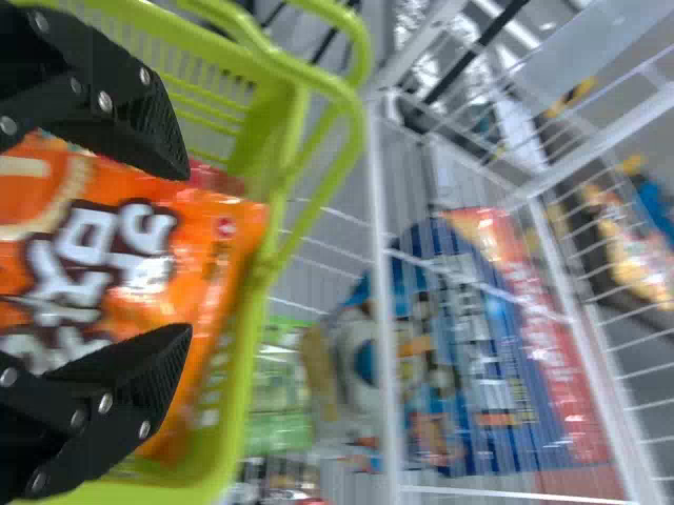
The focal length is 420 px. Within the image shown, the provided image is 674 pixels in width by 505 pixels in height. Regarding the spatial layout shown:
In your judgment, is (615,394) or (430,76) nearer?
(615,394)

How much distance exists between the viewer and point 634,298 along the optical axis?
1.02m

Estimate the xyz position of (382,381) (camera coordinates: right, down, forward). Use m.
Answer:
(0.025, 0.082, 0.257)

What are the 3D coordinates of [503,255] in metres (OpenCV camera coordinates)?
(0.176, 0.006, 0.449)

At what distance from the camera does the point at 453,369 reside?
1.298 feet

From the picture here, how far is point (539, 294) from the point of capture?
43.3 centimetres

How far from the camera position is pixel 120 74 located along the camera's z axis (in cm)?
11.7

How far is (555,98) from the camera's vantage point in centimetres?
218.2

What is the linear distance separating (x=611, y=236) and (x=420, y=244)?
814 mm

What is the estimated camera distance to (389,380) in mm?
256

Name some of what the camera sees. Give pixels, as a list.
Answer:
- orange bag (126, 264)

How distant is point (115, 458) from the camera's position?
127mm

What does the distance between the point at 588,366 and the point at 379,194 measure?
26.5cm

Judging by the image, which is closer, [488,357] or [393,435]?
[393,435]

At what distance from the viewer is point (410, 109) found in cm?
243.1

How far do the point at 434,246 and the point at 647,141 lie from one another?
171.2 centimetres

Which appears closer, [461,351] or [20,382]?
[20,382]

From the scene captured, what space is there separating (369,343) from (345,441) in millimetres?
106
